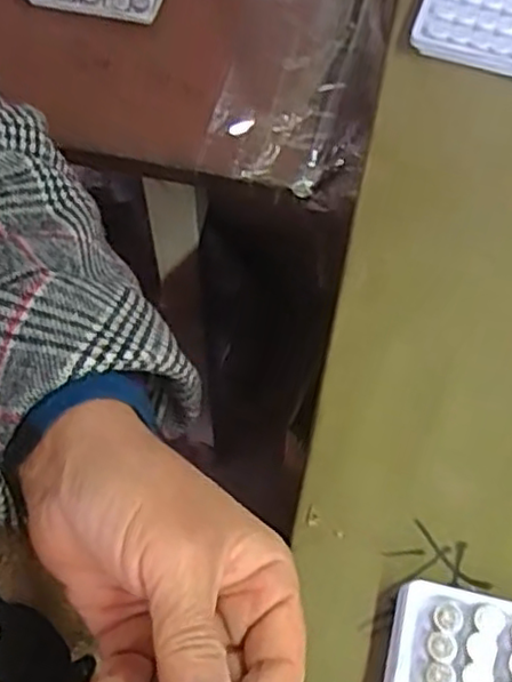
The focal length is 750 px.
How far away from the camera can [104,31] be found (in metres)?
0.518

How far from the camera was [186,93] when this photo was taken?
19.61 inches

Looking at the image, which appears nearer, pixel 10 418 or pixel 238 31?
pixel 10 418

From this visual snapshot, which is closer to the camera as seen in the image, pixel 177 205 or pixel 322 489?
pixel 322 489

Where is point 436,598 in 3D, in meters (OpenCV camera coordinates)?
(0.073, 0.104, 0.291)

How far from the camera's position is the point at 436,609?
28.7cm

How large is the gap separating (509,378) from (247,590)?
0.577ft

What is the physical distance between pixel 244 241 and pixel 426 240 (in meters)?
0.656

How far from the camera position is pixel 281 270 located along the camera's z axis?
1017 mm

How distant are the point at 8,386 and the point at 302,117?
286 mm

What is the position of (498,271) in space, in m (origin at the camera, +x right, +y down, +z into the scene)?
(0.120, -0.033, 0.382)

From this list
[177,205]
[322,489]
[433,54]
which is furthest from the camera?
[177,205]

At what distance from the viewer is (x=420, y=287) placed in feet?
1.243

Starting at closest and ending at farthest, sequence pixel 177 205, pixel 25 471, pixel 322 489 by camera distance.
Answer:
pixel 25 471
pixel 322 489
pixel 177 205

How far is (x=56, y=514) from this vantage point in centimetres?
24.8

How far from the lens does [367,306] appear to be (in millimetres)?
375

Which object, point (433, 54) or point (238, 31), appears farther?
point (238, 31)

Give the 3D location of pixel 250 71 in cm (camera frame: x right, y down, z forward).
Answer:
(-0.4, -16.7, 50.5)

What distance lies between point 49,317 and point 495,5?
320 mm

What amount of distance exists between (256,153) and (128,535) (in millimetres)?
301

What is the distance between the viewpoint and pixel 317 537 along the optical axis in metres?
0.317

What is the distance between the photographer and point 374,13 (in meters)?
0.512

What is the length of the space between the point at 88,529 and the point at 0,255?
0.125 m
